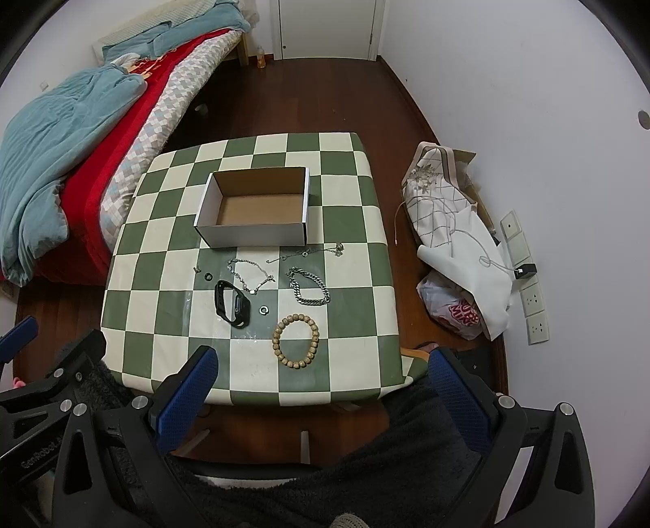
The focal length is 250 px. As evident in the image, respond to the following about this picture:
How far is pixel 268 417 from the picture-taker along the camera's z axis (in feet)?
2.323

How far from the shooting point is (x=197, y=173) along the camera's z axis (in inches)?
19.39

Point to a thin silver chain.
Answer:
[250,274]

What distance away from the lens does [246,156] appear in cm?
51.0

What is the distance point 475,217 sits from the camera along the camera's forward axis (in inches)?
30.28

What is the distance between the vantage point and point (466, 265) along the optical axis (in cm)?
65.0

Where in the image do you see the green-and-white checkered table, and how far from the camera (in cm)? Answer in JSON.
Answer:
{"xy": [162, 308], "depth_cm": 37.9}

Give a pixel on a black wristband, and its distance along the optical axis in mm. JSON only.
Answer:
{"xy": [232, 304], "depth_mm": 388}

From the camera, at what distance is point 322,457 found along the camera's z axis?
66.5 centimetres

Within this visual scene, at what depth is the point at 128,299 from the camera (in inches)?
14.94

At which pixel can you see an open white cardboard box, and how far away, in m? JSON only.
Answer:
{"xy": [252, 238], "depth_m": 0.401}

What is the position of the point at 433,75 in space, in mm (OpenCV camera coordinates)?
(608, -1102, 944)

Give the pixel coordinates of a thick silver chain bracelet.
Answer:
(308, 286)

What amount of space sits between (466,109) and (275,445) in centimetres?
151.0

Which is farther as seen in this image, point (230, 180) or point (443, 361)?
point (230, 180)

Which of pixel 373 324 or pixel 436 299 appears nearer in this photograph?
pixel 373 324

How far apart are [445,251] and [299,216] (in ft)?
1.631

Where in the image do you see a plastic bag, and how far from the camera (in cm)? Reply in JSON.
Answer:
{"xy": [454, 312], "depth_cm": 69.7}

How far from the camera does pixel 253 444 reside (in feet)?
2.195

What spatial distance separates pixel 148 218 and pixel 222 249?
0.221m

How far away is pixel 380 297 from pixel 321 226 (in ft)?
0.536

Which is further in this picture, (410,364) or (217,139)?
(217,139)

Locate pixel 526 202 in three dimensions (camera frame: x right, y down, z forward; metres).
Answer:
(0.658, -0.237, 0.585)
